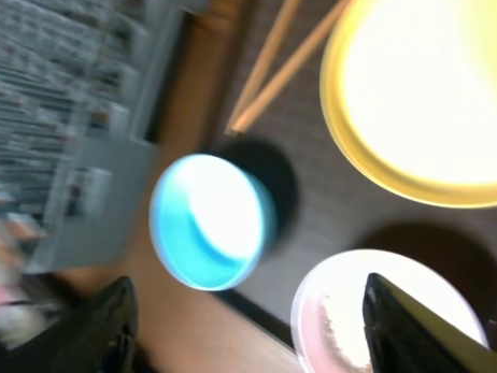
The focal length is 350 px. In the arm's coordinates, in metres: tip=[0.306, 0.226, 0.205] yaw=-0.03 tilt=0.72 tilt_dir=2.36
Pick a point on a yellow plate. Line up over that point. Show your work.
Yellow plate: at (455, 73)
Where the gripper would land: (390, 233)
Gap right in the image ≈ 0.046 m
Gap up in the image ≈ 0.118 m
Image right, in the arm's axes = (cos(yaw), sin(yaw)) = (cos(-0.03), sin(-0.03)) = (1.000, -0.030)
Image up, in the arm's axes = (-sin(yaw), cos(yaw)) = (0.030, 1.000)
Move = gap right · image right + gap up · image up = 0.046 · (1.000, -0.030) + 0.118 · (0.030, 1.000) = (0.050, 0.117) m
Goal = tip + move = (0.306, 0.226) + (0.050, 0.117) = (0.356, 0.343) m
Length of the move = √(0.050² + 0.117²) = 0.127 m
Lined up before moving (within 0.02 m)? 0.127 ≥ 0.02, so no
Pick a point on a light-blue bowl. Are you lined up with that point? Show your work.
Light-blue bowl: at (211, 218)
Where the gripper would land: (390, 233)
Gap right in the image ≈ -0.173 m
Gap up in the image ≈ 0.004 m
Image right, in the arm's axes = (cos(yaw), sin(yaw)) = (cos(-0.03), sin(-0.03)) = (1.000, -0.030)
Image up, in the arm's axes = (-sin(yaw), cos(yaw)) = (0.030, 1.000)
Move = gap right · image right + gap up · image up = -0.173 · (1.000, -0.030) + 0.004 · (0.030, 1.000) = (-0.173, 0.009) m
Goal = tip + move = (0.306, 0.226) + (-0.173, 0.009) = (0.133, 0.235) m
Length of the move = √((-0.173)² + 0.009²) = 0.173 m
Lined up (within 0.02 m)? 0.173 ≥ 0.02, so no
